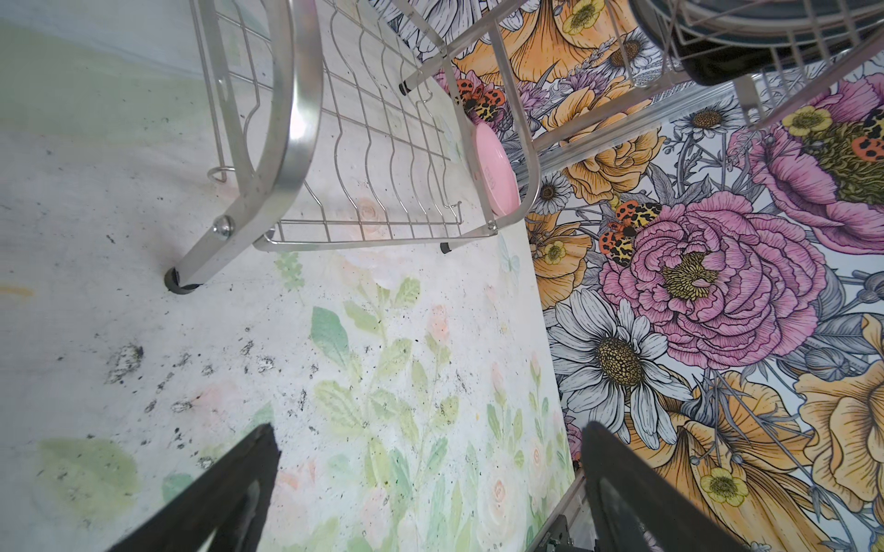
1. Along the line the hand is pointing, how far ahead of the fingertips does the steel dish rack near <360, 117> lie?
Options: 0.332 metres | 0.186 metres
0.332 metres
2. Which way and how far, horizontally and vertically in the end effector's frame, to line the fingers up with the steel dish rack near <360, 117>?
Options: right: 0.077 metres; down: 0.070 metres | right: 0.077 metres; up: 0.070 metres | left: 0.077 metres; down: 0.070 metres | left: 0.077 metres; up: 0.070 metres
left: 0.077 metres; up: 0.070 metres
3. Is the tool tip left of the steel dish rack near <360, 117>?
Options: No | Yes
No
